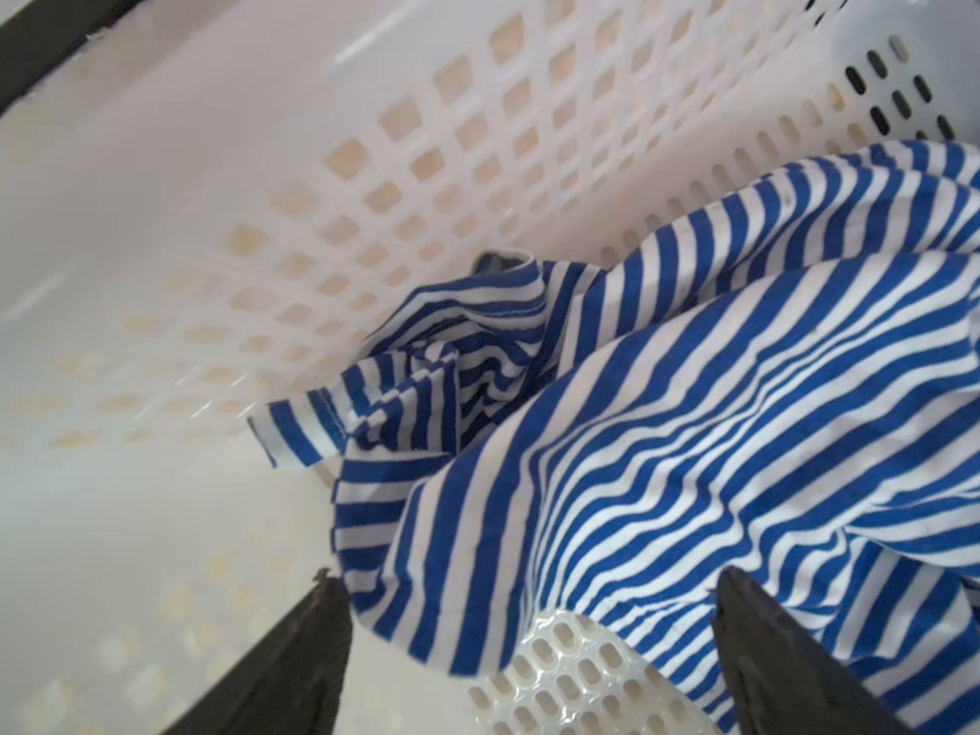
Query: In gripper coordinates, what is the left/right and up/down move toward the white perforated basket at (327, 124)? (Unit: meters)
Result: Go 0.031 m to the left and 0.084 m up.
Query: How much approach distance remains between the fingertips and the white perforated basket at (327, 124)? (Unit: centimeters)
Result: Roughly 1.8 cm.
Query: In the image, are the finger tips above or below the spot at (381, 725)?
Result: In the image, the finger tips are above the spot at (381, 725).
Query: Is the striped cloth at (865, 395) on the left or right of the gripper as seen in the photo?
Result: Looks like right.
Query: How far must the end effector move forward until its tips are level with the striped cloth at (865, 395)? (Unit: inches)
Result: 1.8 in or so.
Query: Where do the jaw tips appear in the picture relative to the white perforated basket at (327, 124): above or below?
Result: In the picture, the jaw tips are below the white perforated basket at (327, 124).
